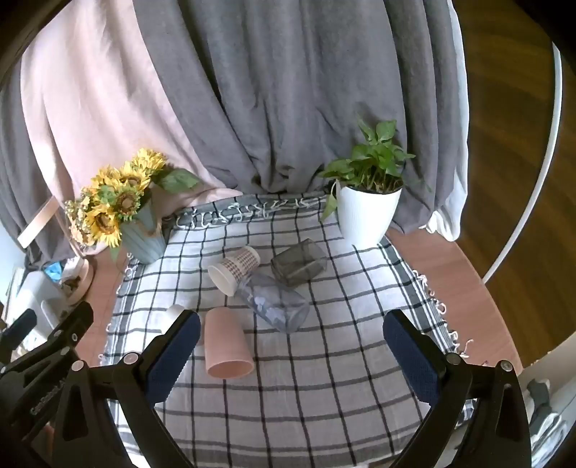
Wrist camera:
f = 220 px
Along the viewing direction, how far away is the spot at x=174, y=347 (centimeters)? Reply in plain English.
From where the picture was taken, the spot at x=174, y=347 is about 7.7 cm away.
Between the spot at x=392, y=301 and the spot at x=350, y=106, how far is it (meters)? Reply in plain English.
The vector from the spot at x=350, y=106 to the spot at x=392, y=301 has a length of 0.417 m.
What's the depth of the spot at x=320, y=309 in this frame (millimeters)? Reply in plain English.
From where the picture was taken, the spot at x=320, y=309 is about 394 mm away.
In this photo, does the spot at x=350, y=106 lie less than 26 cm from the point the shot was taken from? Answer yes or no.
no
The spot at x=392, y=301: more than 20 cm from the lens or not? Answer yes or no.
yes
